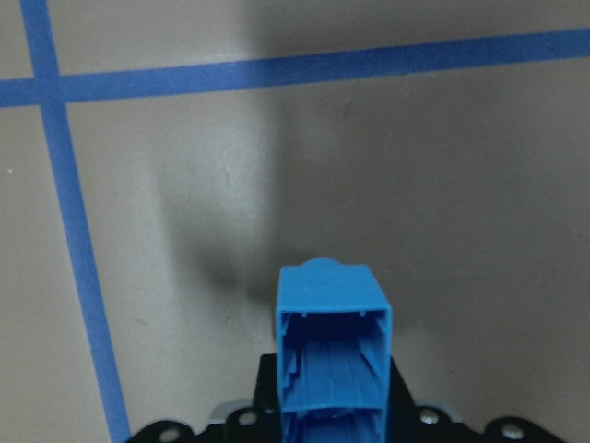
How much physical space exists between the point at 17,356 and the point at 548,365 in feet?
0.795

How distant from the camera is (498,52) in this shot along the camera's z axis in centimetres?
16.2

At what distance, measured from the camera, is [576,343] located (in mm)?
190

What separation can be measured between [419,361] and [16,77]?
0.206 meters

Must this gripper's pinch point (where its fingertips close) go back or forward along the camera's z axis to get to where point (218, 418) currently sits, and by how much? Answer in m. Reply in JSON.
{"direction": "back", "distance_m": 0.042}

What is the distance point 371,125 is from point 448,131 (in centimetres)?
3.1

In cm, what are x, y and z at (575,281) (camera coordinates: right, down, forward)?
(11.9, 2.6, 18.3)

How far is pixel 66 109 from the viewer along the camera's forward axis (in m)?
0.169

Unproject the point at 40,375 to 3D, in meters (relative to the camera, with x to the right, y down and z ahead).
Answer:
(-0.120, 0.072, 0.197)

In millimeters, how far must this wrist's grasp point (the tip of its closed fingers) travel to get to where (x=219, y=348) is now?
57

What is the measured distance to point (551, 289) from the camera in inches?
7.24

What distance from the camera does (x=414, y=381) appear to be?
0.638ft

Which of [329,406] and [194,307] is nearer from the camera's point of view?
[329,406]

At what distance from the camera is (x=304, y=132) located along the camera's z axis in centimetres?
16.9

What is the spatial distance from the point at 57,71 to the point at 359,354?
157 mm

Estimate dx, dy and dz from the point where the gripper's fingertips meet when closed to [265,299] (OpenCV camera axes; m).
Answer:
(-0.026, -0.024, 0.027)

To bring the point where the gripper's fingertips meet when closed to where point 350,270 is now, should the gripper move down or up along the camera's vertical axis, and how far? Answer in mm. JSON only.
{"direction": "up", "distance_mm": 40}

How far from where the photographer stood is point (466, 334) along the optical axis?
0.618ft

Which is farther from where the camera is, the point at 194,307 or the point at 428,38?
the point at 194,307

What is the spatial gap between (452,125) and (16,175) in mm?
178

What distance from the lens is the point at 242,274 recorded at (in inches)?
7.26

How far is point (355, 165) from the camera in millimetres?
172

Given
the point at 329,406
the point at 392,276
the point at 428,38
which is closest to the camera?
the point at 329,406

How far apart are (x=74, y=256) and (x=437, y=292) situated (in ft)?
0.516

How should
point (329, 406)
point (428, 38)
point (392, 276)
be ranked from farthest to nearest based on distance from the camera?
point (392, 276) → point (428, 38) → point (329, 406)

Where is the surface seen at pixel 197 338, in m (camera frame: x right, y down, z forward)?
(-0.045, 0.053, 0.191)

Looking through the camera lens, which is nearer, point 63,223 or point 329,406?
point 329,406
